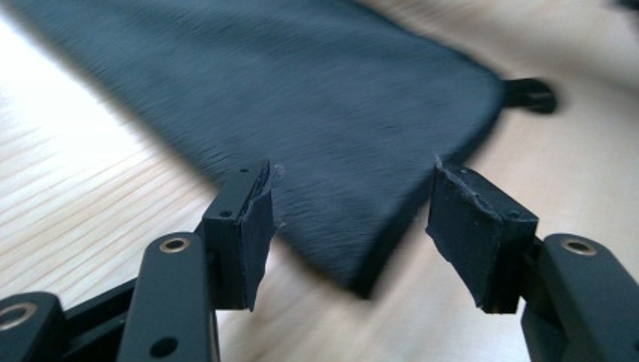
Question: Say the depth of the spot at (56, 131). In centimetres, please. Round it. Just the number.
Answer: 14

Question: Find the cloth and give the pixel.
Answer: (302, 98)

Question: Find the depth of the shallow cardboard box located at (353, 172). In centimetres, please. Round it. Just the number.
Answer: no shallow cardboard box visible

